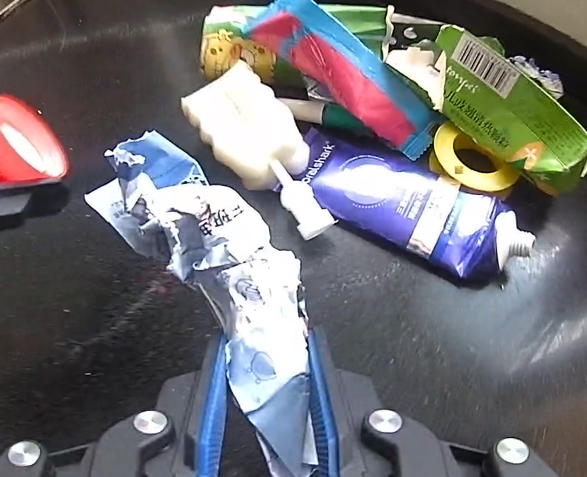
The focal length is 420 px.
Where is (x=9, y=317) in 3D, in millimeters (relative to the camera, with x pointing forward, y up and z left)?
(223, -52, 185)

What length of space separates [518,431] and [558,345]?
0.05m

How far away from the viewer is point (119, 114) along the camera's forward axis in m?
0.30

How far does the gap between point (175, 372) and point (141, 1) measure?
0.40 meters

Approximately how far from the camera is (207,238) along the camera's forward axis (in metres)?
0.12

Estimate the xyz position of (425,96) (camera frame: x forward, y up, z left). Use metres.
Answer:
(0.224, 0.082, -0.078)

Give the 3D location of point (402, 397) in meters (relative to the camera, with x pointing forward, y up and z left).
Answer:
(0.185, -0.075, -0.053)

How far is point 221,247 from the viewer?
0.12 meters

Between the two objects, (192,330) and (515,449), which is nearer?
(515,449)

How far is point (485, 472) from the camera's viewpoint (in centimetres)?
6.6

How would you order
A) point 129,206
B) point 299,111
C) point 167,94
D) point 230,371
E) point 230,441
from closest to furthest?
point 230,371
point 129,206
point 230,441
point 299,111
point 167,94

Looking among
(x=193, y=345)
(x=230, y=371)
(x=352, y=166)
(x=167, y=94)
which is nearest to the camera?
(x=230, y=371)

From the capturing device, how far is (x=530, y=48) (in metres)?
0.26

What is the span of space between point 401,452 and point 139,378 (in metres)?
0.17

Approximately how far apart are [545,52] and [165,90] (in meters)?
0.30

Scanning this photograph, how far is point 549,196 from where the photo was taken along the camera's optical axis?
226 mm

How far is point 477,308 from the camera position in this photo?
201 mm

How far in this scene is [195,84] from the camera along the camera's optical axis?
302mm

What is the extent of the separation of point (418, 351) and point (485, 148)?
0.12 metres

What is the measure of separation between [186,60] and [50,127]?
131 mm

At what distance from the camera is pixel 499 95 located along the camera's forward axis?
0.20 m

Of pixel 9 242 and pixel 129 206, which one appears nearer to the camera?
pixel 129 206

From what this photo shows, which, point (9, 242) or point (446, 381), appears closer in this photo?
point (446, 381)
